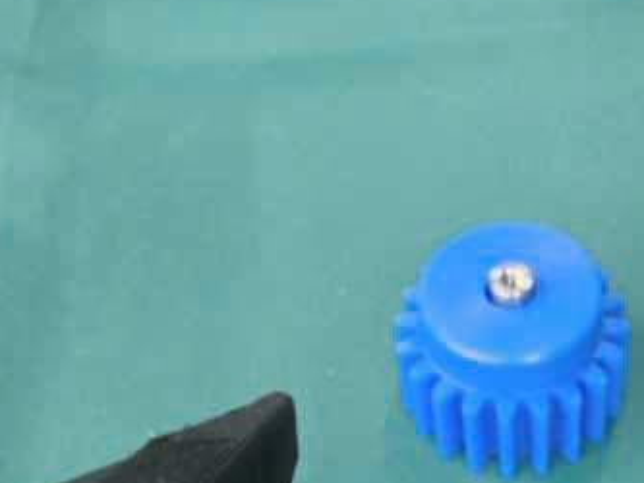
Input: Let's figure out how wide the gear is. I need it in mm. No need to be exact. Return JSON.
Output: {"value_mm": 61}
